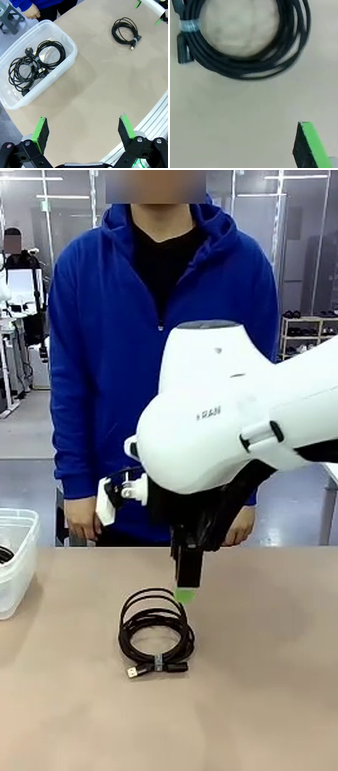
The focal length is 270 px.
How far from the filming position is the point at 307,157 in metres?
0.12

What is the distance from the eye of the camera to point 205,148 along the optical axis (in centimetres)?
34.0

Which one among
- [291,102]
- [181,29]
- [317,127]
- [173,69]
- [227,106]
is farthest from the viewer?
[317,127]

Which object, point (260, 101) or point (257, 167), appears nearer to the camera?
point (260, 101)

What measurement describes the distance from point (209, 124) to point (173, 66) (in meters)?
0.09

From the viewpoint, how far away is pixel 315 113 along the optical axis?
1.176 feet

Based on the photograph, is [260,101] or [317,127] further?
[317,127]

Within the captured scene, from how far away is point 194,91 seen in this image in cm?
30.2

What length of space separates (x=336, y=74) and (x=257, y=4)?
0.459 ft

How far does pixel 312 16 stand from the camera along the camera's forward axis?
29.9cm

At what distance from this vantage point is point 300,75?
0.33m

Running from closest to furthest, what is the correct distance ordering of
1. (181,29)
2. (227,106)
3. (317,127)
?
(181,29), (227,106), (317,127)

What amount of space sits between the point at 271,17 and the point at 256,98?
99 mm

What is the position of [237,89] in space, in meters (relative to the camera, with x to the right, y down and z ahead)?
(-0.019, 0.006, 0.314)

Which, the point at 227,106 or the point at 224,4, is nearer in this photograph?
the point at 224,4

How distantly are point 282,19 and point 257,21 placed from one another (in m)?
0.03

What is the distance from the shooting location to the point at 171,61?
0.920 ft

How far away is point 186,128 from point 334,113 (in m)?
0.20

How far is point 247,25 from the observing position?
0.28 meters

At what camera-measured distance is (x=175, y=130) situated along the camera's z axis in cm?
31.8

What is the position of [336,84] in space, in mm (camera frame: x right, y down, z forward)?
(110, 2, 347)

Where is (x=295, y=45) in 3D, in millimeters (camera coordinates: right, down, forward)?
(48, -43, 307)

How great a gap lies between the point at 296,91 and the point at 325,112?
0.198 feet
